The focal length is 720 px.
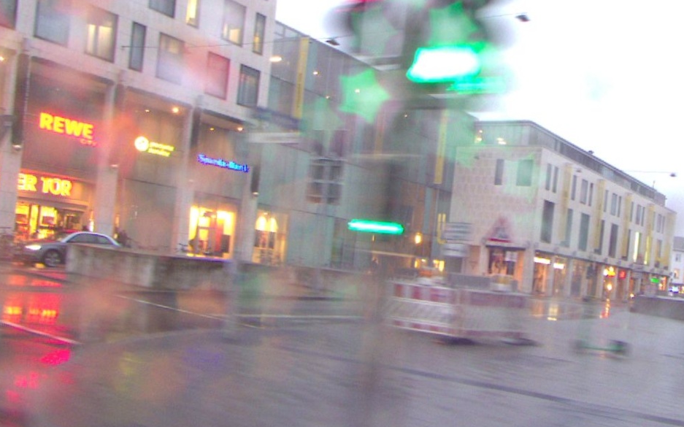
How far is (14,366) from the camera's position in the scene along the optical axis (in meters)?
8.18

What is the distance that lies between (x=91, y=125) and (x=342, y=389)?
36230 millimetres

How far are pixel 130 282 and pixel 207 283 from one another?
191cm

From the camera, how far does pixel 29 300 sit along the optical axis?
14.8 meters

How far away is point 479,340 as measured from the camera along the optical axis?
46.5 ft

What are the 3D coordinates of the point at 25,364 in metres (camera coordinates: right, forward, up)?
(-3.38, 8.42, -1.61)

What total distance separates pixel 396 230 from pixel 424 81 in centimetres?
1275

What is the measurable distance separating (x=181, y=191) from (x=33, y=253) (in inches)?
724

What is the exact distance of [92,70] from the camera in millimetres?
41346

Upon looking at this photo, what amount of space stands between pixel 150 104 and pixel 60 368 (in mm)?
40248

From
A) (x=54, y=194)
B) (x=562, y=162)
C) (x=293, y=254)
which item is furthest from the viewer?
(x=562, y=162)

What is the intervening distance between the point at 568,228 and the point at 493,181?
35.4 ft

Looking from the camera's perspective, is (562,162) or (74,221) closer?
(74,221)

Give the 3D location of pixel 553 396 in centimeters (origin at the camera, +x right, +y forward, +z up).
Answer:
(256, 831, -213)

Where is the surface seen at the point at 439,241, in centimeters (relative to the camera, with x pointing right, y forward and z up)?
(228, 1655, -61)

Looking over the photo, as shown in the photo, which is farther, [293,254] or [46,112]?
[293,254]

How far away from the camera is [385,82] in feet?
13.8

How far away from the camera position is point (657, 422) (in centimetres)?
731

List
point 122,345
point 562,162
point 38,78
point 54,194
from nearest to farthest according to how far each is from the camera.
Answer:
point 122,345, point 38,78, point 54,194, point 562,162

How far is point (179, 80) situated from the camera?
148 feet

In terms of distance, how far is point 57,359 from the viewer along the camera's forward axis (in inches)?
353

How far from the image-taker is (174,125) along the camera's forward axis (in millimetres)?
49145

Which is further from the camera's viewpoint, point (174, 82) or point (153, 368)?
point (174, 82)
